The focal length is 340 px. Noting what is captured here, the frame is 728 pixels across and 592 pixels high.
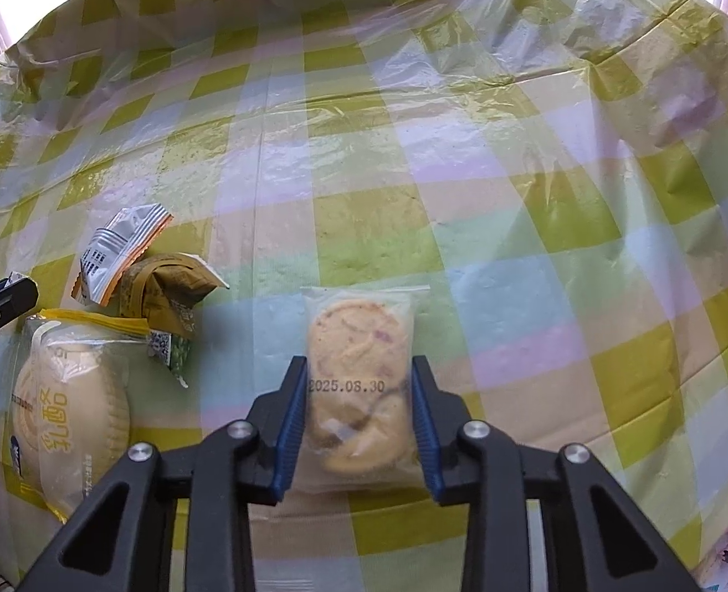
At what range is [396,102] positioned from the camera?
21.7 cm

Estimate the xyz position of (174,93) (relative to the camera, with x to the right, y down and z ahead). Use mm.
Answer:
(-191, -201, 259)

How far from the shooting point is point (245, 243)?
162mm

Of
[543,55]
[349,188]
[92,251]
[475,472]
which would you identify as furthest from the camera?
[543,55]

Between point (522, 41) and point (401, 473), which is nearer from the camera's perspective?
point (401, 473)

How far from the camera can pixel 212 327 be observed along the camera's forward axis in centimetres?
14.1

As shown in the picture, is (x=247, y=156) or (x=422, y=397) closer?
(x=422, y=397)

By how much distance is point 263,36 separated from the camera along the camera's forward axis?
12.06 inches

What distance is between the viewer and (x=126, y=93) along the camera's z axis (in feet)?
0.914

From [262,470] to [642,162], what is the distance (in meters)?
0.278

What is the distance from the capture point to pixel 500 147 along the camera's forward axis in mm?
189

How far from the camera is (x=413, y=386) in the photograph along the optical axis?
0.109 meters

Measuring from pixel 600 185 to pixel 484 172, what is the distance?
0.078 meters

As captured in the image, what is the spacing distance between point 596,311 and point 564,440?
6.4cm

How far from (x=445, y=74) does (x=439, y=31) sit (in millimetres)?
77

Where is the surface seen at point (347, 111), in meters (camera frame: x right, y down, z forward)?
(-0.012, -0.128, 0.213)

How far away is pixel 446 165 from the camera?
0.183 metres

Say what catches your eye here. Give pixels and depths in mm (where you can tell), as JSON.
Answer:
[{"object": "clear-bagged cookie", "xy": [358, 377]}, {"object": "olive packet", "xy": [167, 295], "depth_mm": 117}, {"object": "white-orange packet", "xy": [119, 255], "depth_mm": 126}, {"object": "bagged round pastry", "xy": [72, 411]}]
